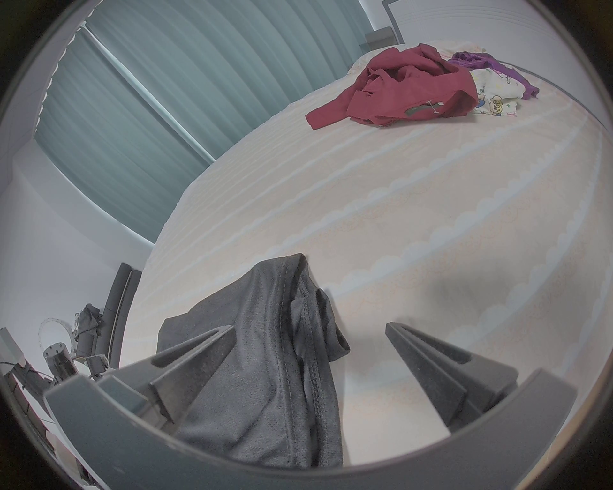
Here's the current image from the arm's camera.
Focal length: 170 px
viewer distance to the spot at (272, 193) (meters)	0.288
closer to viewer the spot at (391, 207) vs the spot at (267, 188)	spot at (391, 207)
depth order the spot at (257, 167) vs the spot at (417, 237) - farther	spot at (257, 167)
the spot at (349, 287) range from camera (meters)	0.136
the spot at (440, 188) camera range (meters)	0.132
line length the spot at (391, 207) to the spot at (257, 167) (meters)	0.387
